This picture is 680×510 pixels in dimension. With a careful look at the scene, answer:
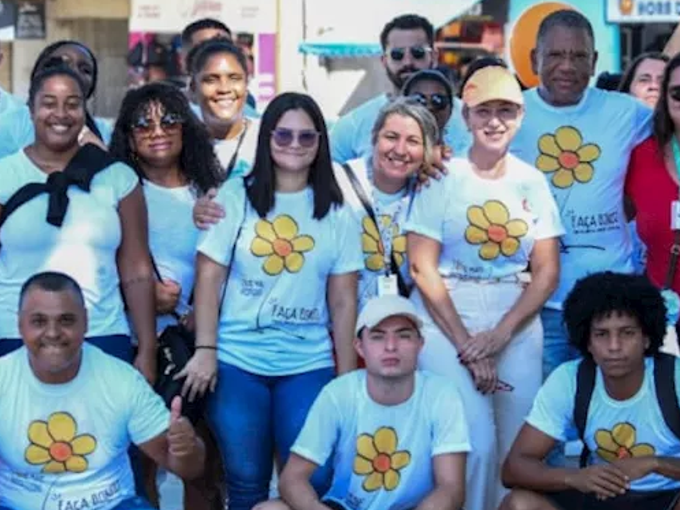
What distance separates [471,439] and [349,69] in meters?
31.0

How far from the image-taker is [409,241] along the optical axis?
7754 millimetres

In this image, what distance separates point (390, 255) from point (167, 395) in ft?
2.97

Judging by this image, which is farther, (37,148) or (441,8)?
(441,8)

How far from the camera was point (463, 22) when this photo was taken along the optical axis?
37.0 m

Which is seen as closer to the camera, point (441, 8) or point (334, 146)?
point (334, 146)

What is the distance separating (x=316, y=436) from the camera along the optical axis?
725 centimetres

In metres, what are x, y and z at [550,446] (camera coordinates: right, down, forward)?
(0.68, 0.61, 7.35)

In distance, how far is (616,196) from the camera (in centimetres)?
801

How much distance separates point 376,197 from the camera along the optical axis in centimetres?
793

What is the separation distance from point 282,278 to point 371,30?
31387 millimetres

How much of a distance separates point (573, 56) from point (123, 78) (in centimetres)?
3641

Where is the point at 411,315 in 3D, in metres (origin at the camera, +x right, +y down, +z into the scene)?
(0.22, 0.19, 7.20)

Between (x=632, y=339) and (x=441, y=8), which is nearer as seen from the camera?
(x=632, y=339)

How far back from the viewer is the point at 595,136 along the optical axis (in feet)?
26.3

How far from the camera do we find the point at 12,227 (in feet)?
24.6

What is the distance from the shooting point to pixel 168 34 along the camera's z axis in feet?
127

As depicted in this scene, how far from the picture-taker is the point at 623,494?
23.7ft

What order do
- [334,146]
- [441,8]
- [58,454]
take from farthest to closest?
[441,8]
[334,146]
[58,454]

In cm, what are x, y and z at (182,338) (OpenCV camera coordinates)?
(-54, 29, 793)

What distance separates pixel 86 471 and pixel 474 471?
1.39m

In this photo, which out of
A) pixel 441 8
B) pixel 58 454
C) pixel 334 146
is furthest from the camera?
pixel 441 8

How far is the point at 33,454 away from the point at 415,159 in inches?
66.3
